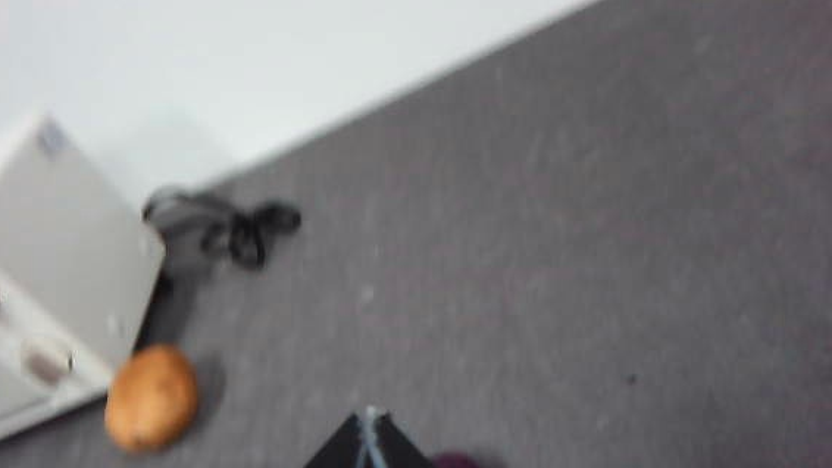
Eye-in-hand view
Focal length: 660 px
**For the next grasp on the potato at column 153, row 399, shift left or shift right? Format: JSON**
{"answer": "left"}

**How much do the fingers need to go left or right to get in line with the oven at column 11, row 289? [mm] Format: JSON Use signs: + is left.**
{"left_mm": 259}

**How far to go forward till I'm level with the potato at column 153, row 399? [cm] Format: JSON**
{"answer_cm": 29.9}

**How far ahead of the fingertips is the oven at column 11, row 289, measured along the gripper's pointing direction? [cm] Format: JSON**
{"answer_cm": 33.3}

